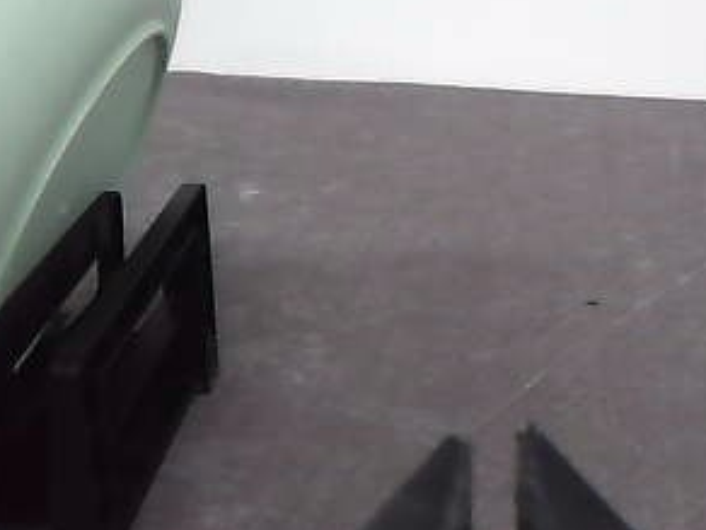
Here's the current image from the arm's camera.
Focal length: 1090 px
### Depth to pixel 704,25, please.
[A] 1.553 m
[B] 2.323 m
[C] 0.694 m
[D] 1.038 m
[C]

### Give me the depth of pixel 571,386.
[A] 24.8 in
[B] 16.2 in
[B]

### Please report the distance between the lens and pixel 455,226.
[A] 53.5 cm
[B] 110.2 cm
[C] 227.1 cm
[A]

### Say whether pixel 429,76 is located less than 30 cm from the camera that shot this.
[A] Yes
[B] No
[B]

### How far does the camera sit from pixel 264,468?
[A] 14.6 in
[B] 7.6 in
[A]

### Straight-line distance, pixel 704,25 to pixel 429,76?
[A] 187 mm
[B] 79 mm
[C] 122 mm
[A]

